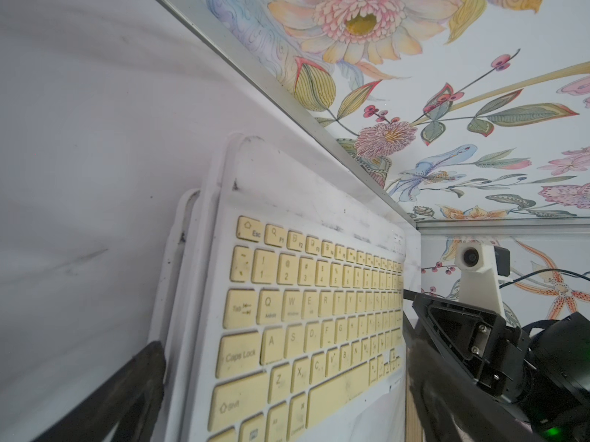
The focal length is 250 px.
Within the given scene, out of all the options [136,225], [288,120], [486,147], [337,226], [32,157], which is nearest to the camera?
[32,157]

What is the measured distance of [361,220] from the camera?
0.191m

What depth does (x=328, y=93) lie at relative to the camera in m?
0.259

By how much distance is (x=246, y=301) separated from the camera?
105 mm

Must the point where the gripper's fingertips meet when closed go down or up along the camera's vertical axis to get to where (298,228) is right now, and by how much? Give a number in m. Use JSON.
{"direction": "up", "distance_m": 0.045}

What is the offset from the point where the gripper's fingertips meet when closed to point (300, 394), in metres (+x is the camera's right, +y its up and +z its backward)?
(0.005, -0.036, -0.035)

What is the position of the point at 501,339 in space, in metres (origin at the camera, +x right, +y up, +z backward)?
(0.189, -0.102, -0.234)

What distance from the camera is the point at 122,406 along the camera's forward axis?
0.234ft

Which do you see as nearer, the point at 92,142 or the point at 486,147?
the point at 92,142

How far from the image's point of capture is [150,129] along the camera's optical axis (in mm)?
123

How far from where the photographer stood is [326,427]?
0.147 metres

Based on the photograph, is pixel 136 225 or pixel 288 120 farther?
pixel 288 120

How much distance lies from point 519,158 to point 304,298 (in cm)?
43.0

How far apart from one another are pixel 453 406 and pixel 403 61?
9.60 inches

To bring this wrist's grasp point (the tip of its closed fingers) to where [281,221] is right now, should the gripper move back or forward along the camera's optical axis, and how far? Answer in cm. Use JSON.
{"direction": "forward", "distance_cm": 2.6}

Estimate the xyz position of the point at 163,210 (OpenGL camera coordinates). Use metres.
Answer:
(-0.069, 0.005, -0.127)

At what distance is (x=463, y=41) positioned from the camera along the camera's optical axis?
0.204 meters

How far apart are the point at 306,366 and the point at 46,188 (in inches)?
5.48

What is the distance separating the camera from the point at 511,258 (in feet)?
2.047

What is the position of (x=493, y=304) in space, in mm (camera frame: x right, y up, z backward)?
(201, -79, -258)

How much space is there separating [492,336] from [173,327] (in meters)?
0.270

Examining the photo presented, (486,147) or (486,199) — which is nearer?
(486,147)

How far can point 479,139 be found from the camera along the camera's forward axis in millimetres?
341

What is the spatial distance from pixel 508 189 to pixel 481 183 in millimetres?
56

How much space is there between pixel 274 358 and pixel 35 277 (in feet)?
0.325

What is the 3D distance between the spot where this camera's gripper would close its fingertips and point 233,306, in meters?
0.028

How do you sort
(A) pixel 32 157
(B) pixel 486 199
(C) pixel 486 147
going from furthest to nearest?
(B) pixel 486 199 > (C) pixel 486 147 > (A) pixel 32 157
